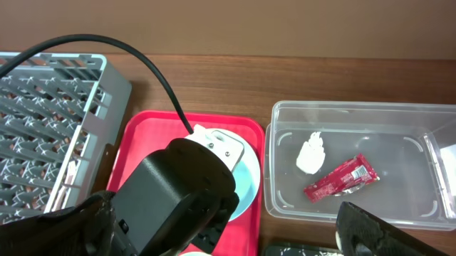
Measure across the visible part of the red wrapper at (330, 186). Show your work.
Real size: about 13.3 cm
Endpoints: (309, 198), (371, 165)
Size in the image = sqrt((371 - 309)^2 + (198 - 165)^2) = 70 px
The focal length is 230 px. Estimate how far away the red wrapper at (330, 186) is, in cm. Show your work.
Depth = focal length * real size / size in the image = 230 * 13.3 / 70 = 43.7 cm
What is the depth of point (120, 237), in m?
0.141
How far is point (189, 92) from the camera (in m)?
0.546
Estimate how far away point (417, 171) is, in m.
0.423
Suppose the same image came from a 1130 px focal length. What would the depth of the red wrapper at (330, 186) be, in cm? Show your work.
Depth = focal length * real size / size in the image = 1130 * 13.3 / 70 = 214.7 cm
